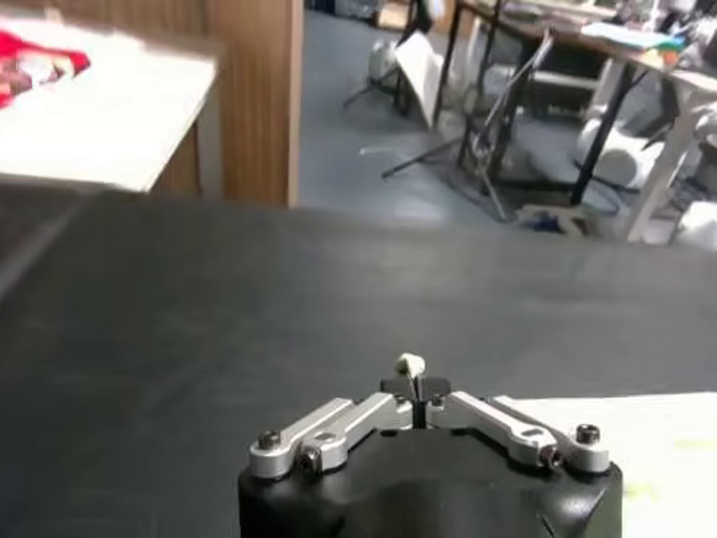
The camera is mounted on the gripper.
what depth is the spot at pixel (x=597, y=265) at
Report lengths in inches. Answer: 16.5 in
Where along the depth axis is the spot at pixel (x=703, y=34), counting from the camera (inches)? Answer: 80.3 in
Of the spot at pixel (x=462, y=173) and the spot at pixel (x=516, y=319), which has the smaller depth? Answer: the spot at pixel (x=516, y=319)
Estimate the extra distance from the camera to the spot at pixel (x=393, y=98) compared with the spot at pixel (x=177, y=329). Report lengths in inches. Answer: 121.2 in
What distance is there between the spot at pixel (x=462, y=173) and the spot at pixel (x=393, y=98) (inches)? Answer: 45.3 in
